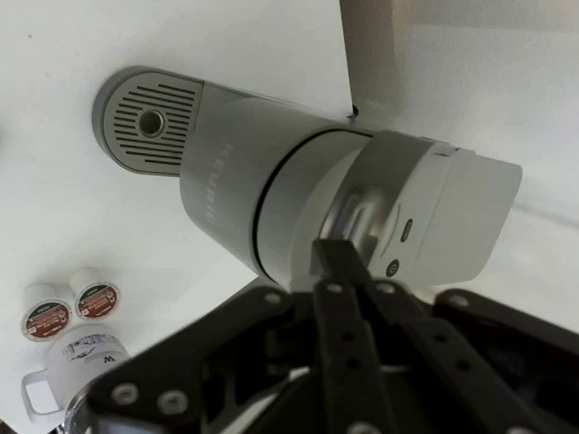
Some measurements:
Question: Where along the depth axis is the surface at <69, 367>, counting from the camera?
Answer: 45.4 cm

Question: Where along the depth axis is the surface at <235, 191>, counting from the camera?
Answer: 26.8 cm

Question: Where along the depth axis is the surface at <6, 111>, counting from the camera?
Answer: 38.5 cm

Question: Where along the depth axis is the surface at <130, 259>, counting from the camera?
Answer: 52.7 cm

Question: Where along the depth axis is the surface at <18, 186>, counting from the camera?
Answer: 41.4 cm

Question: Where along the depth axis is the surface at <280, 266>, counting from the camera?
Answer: 24.7 cm

